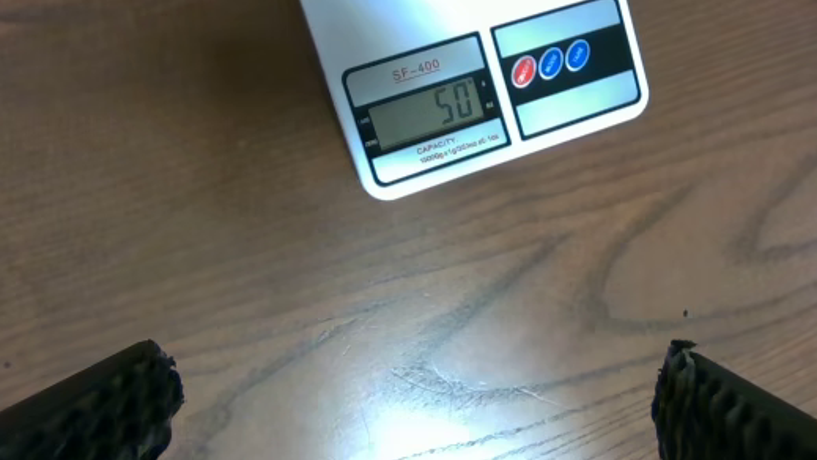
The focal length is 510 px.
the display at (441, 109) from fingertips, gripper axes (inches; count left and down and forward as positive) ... -0.4, -0.2, 6.4
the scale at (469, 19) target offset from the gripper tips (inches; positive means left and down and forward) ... -0.9, -1.7, 7.1
